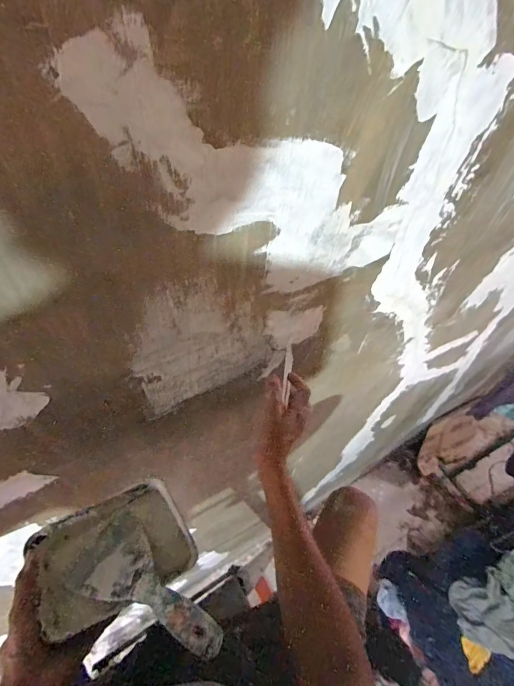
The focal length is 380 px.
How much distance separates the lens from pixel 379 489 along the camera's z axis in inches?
95.24

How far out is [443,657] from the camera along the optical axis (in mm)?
1372

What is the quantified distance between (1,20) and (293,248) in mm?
289

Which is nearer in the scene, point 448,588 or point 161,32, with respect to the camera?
point 161,32

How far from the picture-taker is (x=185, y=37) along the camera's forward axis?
0.721ft

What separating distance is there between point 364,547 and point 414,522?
2.077 metres

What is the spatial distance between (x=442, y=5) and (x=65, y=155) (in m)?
0.297

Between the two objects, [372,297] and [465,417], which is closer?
[372,297]

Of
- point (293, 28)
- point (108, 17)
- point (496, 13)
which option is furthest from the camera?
point (496, 13)

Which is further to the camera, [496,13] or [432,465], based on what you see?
[432,465]

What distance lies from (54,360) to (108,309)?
80mm

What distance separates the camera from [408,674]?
4.832 ft

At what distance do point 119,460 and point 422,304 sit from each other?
2.018 feet

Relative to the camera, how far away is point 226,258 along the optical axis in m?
0.374

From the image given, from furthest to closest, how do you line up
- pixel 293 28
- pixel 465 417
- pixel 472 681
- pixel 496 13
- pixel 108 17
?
pixel 465 417, pixel 472 681, pixel 496 13, pixel 293 28, pixel 108 17

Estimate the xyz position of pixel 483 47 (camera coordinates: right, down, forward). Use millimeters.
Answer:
(198, -258, 330)

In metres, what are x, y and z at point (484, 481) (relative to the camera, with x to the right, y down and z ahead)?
(1.426, 0.864, 2.359)

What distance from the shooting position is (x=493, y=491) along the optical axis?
2.307 metres

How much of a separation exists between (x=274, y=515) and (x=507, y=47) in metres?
0.541

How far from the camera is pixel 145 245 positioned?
0.314 m

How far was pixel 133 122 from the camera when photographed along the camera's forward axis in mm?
239

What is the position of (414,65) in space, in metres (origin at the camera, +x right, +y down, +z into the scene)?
(0.130, -0.229, 0.311)

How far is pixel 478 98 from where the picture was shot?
37.4cm
